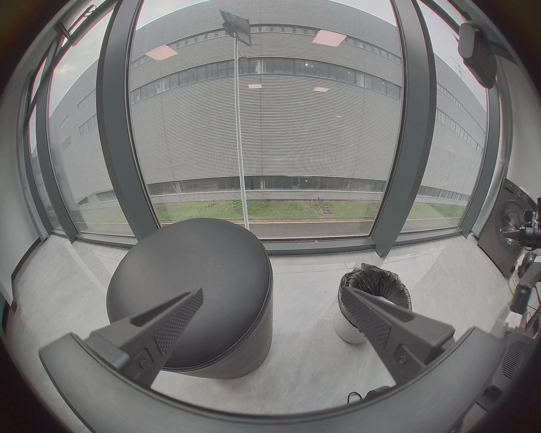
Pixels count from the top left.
How far from the spot at pixel (354,239) is the spot at pixel (388,293) in inches?
Answer: Approximately 20.9 inches
Quick one: the spot at pixel (172,249) nearer the lens than the spot at pixel (347,142)?
Answer: Yes
depth of the spot at pixel (354,239)
(Unit: inches)
Answer: Approximately 34.3 inches
In this picture, how far from the camera is the spot at pixel (297,323) in inches?
Answer: Approximately 20.1 inches
what is distance of the spot at pixel (149,255) to the camera
(Unit: inches)
Answer: Approximately 9.0 inches
Range to the spot at pixel (336,308) in inches?
Answer: Approximately 21.9 inches
At what distance from the camera does the spot at pixel (388,293) appear in inches?
Answer: Approximately 14.8 inches
